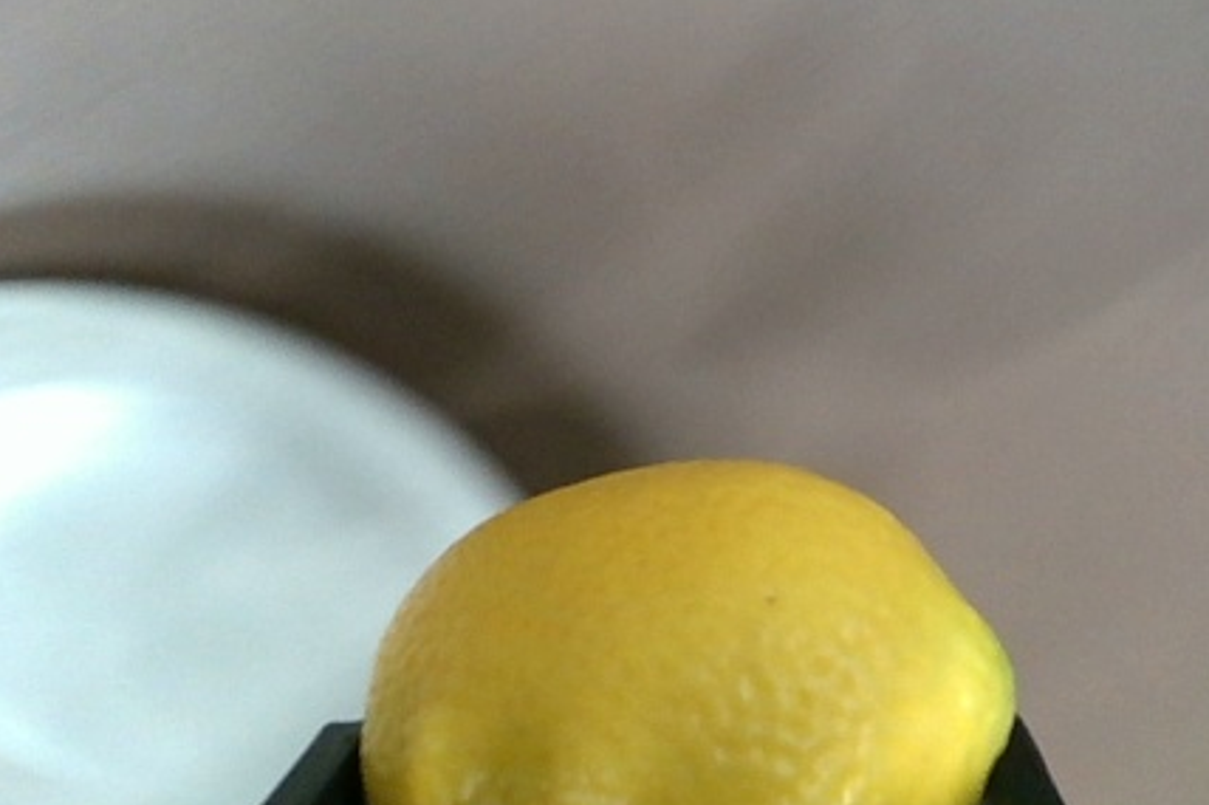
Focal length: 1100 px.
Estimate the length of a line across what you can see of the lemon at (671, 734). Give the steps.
Real size ≈ 7.7 cm
Edges: (362, 734), (1007, 734)
Size in the image = 1007 - 362 = 645 px
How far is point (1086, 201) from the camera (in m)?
0.220
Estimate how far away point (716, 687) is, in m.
0.115
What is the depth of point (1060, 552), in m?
0.261
